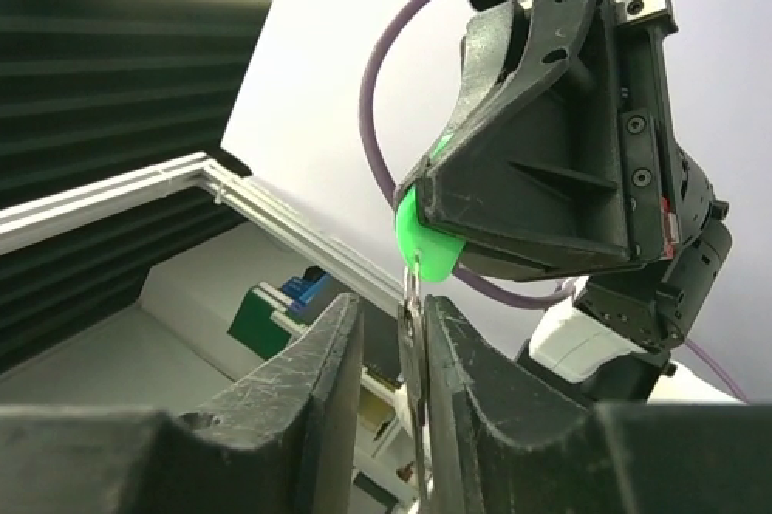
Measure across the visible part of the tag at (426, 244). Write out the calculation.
Real size ~ 2.0 cm
Edge pixels: (396, 211), (451, 271)
Size in pixels = sqrt((451 - 396)**2 + (271 - 211)**2) = 81 px
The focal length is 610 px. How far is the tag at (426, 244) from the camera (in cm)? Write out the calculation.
Depth = focal length * real size / size in pixels = 610 * 2.0 / 81 = 15.1 cm
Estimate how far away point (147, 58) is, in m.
2.848
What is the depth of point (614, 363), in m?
0.528
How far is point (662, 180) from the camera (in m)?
0.200
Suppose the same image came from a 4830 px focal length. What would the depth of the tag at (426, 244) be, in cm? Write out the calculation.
Depth = focal length * real size / size in pixels = 4830 * 2.0 / 81 = 119.3 cm
